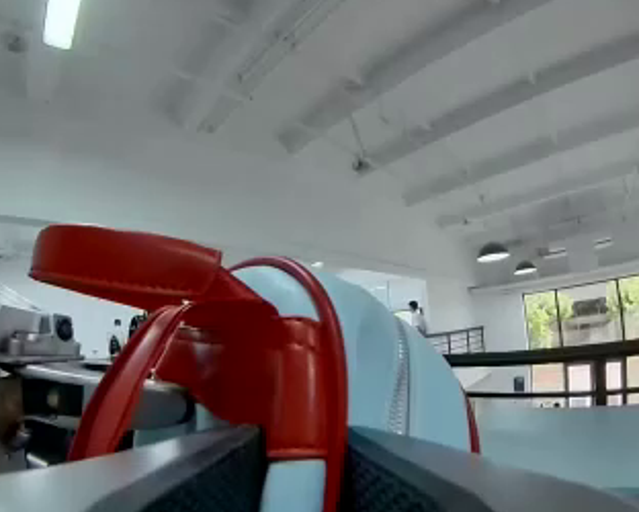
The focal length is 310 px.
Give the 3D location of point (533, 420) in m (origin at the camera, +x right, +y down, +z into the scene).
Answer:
(0.990, 0.735, 1.168)

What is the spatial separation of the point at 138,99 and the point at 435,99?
3.509 m

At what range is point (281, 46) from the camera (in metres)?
2.276

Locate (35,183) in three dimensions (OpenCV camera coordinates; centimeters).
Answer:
(-266.4, -73.0, 224.1)

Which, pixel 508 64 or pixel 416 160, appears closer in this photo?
pixel 508 64

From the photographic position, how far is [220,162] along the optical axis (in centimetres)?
354.9

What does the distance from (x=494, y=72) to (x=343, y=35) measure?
1957mm

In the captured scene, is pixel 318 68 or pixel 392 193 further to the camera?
pixel 392 193

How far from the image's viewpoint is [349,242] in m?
5.041

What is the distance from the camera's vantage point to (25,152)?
85.34 inches

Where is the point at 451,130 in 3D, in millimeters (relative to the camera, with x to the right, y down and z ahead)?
(1868, -1775, 4090)

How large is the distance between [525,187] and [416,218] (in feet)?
7.609

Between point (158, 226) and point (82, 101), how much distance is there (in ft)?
5.129

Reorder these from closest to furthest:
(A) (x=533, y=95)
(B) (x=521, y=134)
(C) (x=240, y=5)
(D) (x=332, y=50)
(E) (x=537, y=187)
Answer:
1. (C) (x=240, y=5)
2. (D) (x=332, y=50)
3. (A) (x=533, y=95)
4. (B) (x=521, y=134)
5. (E) (x=537, y=187)

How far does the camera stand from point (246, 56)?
2.355 metres

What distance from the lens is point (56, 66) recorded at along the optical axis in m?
1.935

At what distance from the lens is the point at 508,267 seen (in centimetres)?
747.7

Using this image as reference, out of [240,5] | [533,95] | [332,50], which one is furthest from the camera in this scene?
[533,95]

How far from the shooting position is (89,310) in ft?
10.322

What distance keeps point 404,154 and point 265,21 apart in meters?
3.085

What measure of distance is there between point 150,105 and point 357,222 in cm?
352.8

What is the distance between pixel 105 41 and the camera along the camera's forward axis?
203.7 centimetres

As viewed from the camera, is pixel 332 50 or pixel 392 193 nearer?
pixel 332 50
